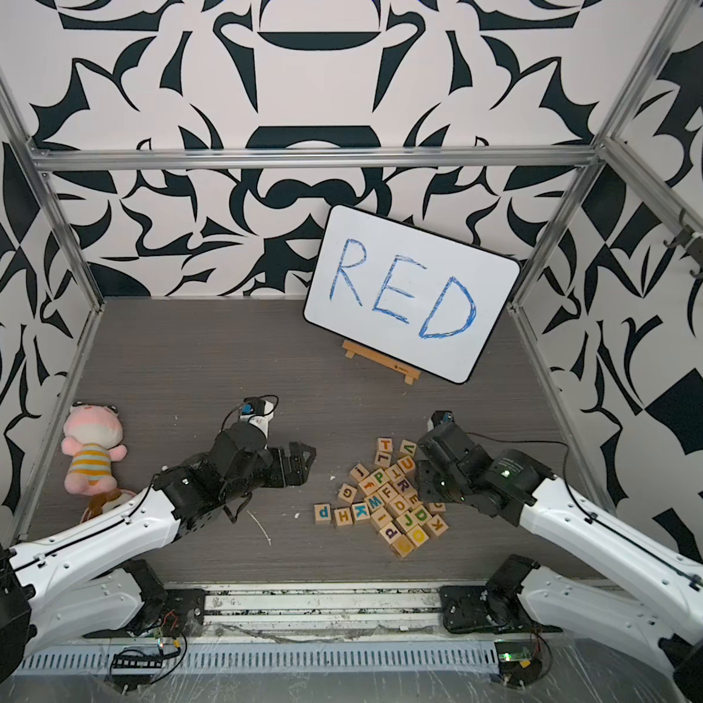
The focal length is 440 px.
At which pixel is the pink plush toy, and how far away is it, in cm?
(94, 433), 89.3 cm
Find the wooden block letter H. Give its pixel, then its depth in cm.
(343, 515), 83.4 cm
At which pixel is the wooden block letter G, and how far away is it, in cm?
(346, 494), 85.9 cm
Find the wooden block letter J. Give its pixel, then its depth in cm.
(408, 521), 83.1 cm
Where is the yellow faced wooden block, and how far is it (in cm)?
(401, 546), 80.3 cm
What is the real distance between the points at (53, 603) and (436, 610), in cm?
61.9
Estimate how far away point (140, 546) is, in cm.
52.3
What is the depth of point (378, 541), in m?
0.829
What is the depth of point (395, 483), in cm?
87.6
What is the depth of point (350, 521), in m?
0.830
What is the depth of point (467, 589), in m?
0.773
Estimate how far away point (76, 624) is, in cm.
53.9
